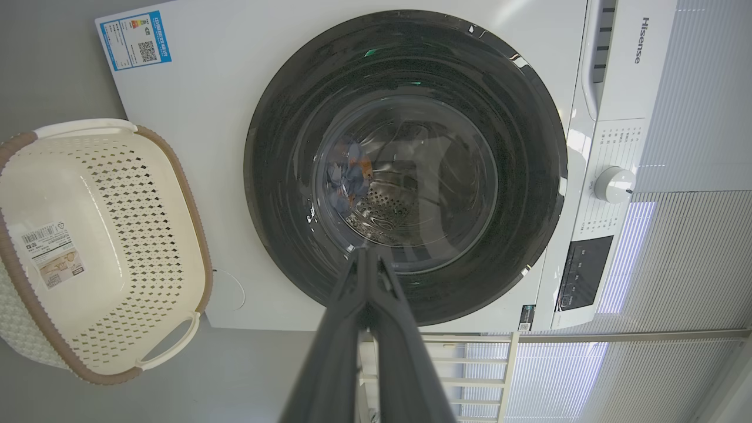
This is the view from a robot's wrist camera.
### How much jaw opening does the white knob require?
~5.3 centimeters

